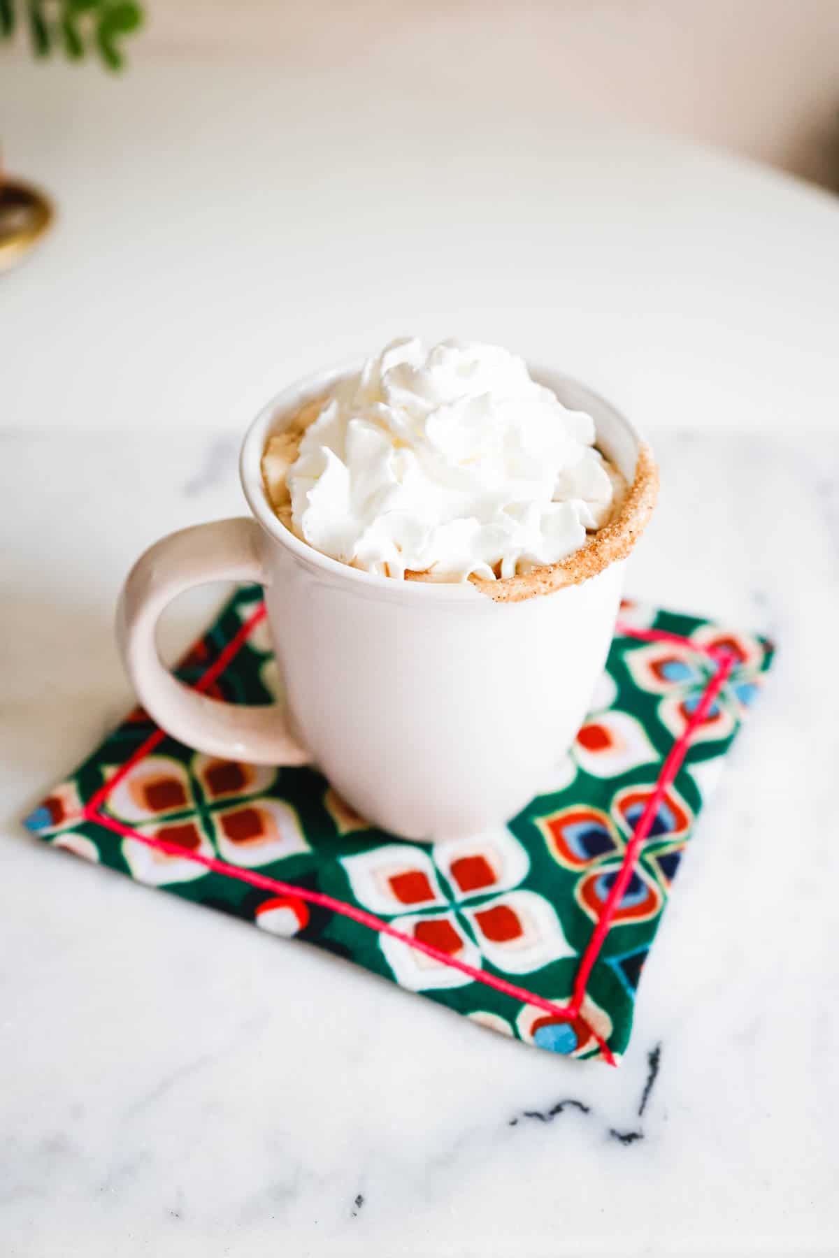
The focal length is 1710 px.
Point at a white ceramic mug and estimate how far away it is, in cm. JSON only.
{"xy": [385, 658], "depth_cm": 38.0}
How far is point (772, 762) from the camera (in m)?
0.45
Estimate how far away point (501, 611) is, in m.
0.37
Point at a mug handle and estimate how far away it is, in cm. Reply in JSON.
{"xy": [155, 678], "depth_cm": 41.7}
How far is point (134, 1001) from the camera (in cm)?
39.3
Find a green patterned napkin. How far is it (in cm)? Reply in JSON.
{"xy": [449, 899], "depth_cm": 41.4}
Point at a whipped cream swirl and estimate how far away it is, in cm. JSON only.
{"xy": [448, 468], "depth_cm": 38.4}
